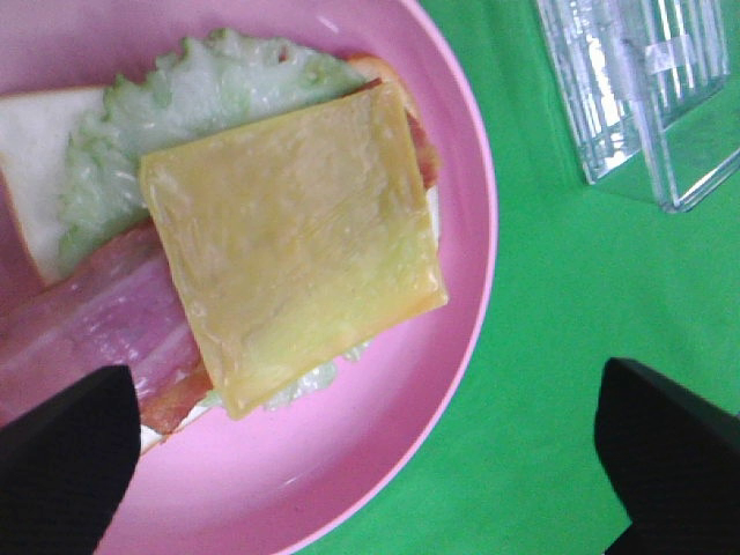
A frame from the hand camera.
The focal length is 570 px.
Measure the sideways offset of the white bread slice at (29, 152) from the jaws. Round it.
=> Left: 10 centimetres.
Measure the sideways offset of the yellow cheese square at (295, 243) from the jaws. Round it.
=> Left: 2 centimetres.
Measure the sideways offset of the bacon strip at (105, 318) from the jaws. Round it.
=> Left: 8 centimetres.
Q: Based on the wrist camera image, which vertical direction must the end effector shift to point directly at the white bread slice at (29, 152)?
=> Up.
